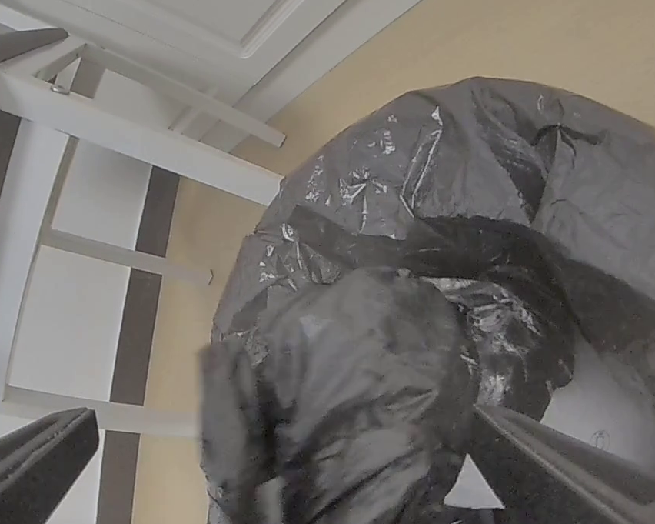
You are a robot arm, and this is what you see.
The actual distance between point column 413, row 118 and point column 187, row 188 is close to 106.5 centimetres.
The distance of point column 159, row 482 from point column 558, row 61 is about 101.7 centimetres.
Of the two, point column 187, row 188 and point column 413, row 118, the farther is point column 187, row 188.
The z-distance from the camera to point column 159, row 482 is 79.4 centimetres.
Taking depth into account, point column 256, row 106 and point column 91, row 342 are 72.3 centimetres apart.
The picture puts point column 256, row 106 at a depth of 73.3 centimetres.
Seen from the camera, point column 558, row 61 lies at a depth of 33.3 centimetres.
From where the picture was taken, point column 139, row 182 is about 108.1 centimetres away.
